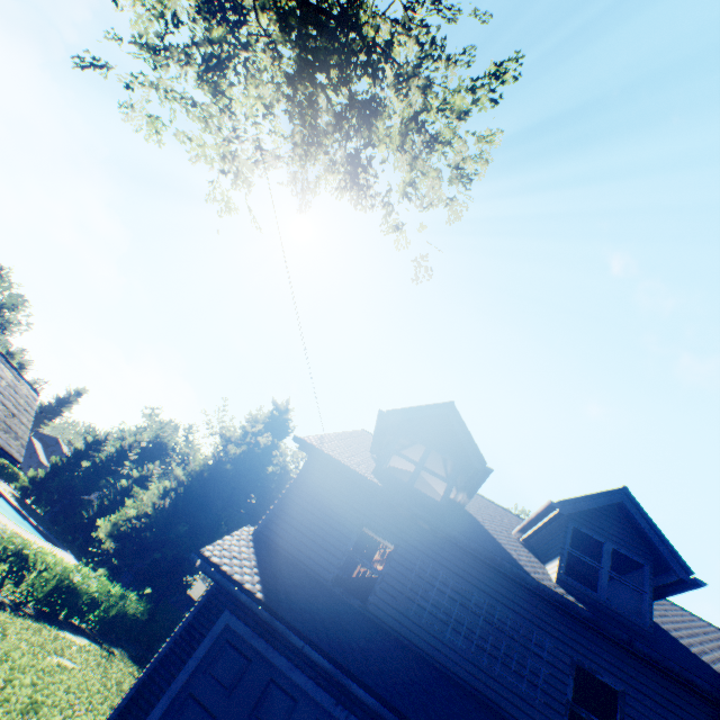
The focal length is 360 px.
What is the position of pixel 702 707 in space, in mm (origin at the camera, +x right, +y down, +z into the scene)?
(6694, 6782, 7035)

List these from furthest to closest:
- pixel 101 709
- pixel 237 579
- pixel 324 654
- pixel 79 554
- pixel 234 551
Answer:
pixel 79 554
pixel 101 709
pixel 234 551
pixel 237 579
pixel 324 654

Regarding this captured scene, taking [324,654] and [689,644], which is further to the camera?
[689,644]

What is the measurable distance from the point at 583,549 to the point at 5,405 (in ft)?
71.7

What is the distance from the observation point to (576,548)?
11.3 metres

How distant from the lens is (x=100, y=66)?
7734 millimetres

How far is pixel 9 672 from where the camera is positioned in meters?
7.78

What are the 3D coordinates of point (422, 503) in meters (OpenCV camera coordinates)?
(1.65, 3.79, 9.52)

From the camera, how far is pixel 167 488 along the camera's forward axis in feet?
155

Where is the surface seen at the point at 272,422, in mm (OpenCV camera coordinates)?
(-10437, 7474, 43094)

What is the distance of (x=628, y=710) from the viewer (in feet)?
22.7

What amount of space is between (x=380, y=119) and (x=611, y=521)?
11.6 meters

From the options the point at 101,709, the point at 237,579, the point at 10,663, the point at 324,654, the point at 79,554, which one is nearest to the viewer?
the point at 324,654

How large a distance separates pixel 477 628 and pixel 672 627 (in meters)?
6.53

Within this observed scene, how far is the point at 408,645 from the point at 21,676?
850 cm

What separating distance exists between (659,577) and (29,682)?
1473 centimetres

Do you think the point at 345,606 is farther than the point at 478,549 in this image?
No

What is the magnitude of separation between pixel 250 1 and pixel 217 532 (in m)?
40.1

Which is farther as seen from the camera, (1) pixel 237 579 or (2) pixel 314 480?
(2) pixel 314 480

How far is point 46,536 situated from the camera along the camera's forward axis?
35344 mm

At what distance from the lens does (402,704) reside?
5832mm

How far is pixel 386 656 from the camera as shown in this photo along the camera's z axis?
6.70 m

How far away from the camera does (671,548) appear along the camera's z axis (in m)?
8.68
